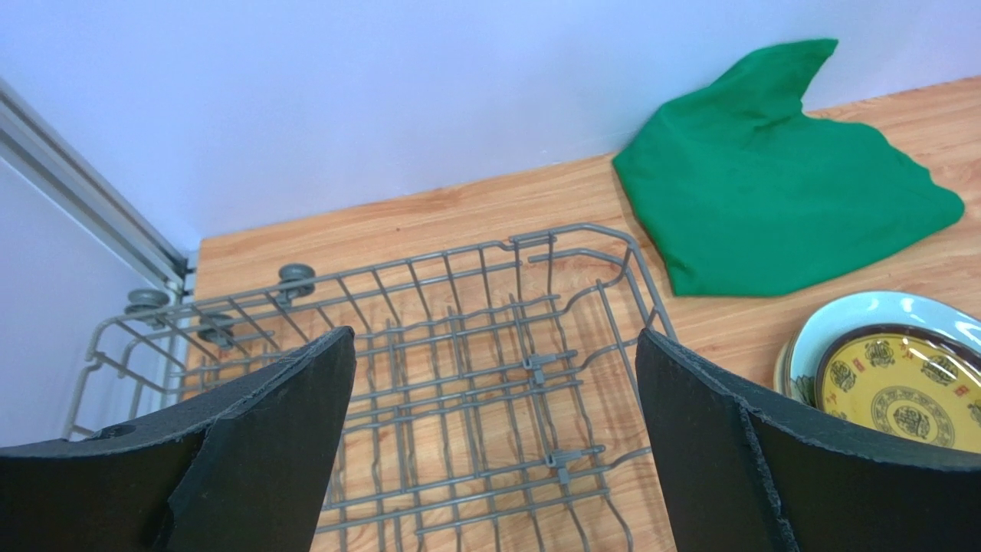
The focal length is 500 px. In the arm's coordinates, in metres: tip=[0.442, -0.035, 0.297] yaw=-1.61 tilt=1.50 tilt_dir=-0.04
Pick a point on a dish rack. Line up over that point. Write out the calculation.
Dish rack: pixel (492, 461)
Going straight down, the gripper lands at: (526, 521)
Error right in the picture ~ -0.027 m
Error up in the picture ~ 0.044 m
Picture right, in the arm's axes = (cos(yaw), sin(yaw)) = (cos(-1.61), sin(-1.61)) = (-0.039, -0.999)
Picture up, in the arm's axes = (-sin(yaw), cos(yaw)) = (0.999, -0.039)
Move = error right * picture right + error up * picture up = -0.027 * (-0.039, -0.999) + 0.044 * (0.999, -0.039) = (0.045, 0.025) m
New position = tip + move = (0.442, -0.035) + (0.045, 0.025) = (0.487, -0.010) m
Distance to move = sqrt(0.045**2 + 0.025**2) = 0.051 m
Lined up already (within 0.02 m)? 0.051 >= 0.02, so no
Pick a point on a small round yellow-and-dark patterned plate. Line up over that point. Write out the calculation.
Small round yellow-and-dark patterned plate: pixel (897, 384)
Going straight down, the gripper lands at: (526, 521)
Error right in the picture ~ 0.298 m
Error up in the picture ~ 0.091 m
Picture right, in the arm's axes = (cos(yaw), sin(yaw)) = (cos(-1.61), sin(-1.61)) = (-0.039, -0.999)
Picture up, in the arm's axes = (-sin(yaw), cos(yaw)) = (0.999, -0.039)
Move = error right * picture right + error up * picture up = 0.298 * (-0.039, -0.999) + 0.091 * (0.999, -0.039) = (0.079, -0.301) m
New position = tip + move = (0.442, -0.035) + (0.079, -0.301) = (0.521, -0.336) m
Distance to move = sqrt(0.079**2 + (-0.301)**2) = 0.311 m
Lined up already (within 0.02 m)? 0.311 >= 0.02, so no
